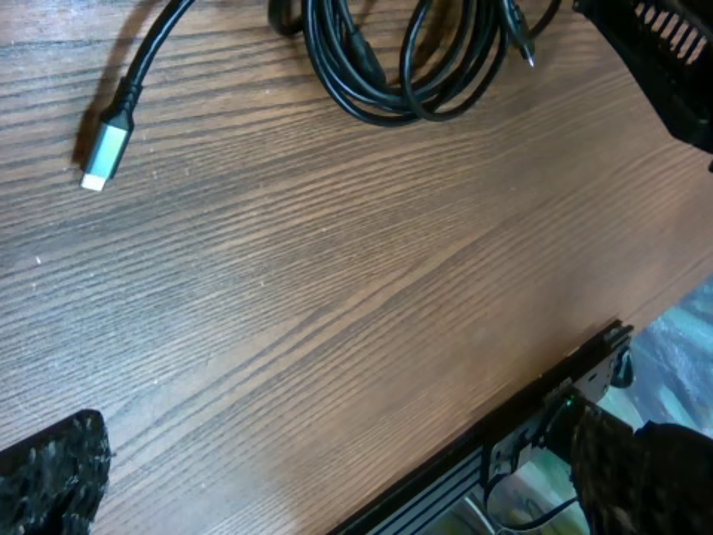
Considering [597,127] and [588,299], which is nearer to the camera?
[597,127]

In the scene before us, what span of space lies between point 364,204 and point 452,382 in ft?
0.642

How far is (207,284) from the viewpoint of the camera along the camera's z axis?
22.5 centimetres

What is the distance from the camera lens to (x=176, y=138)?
19.1 cm

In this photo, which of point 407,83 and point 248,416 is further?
point 248,416

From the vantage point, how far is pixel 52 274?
0.183 m

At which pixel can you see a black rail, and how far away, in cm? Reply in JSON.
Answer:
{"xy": [539, 416], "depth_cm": 45.5}

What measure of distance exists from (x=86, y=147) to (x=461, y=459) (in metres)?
0.375

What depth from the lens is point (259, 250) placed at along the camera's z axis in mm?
235

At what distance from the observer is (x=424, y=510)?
0.411 m

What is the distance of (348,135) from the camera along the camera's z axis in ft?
0.790

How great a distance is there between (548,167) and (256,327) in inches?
9.62

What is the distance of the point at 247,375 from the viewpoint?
261mm

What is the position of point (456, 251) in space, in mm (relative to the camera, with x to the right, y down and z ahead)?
(68, -11, 330)

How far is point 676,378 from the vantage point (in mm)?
985

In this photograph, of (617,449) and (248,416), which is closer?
(617,449)

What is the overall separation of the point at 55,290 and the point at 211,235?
0.215ft

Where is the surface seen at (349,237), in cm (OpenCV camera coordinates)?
(-0.4, -1.7, 26.8)
